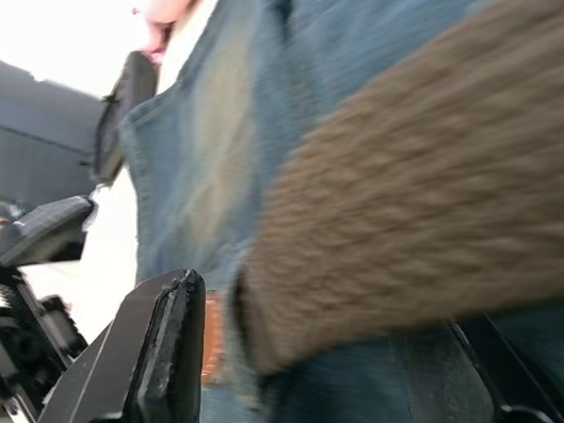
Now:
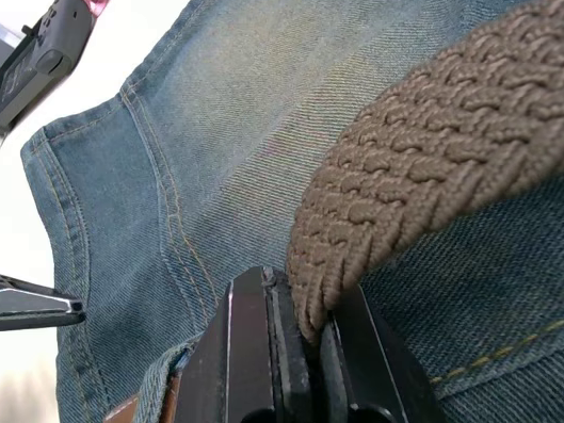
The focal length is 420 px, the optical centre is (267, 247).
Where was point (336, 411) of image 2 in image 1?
on the gripper
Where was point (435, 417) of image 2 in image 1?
on the gripper
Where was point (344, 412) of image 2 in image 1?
on the gripper
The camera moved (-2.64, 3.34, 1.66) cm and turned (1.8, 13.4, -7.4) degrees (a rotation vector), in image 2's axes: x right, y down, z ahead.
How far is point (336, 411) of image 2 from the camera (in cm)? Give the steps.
In image 1: it moves with the camera, so can't triangulate
Estimated depth ~ 5.9 cm
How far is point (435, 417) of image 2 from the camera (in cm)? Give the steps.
In image 1: it moves with the camera, so can't triangulate
Estimated depth ~ 5.8 cm
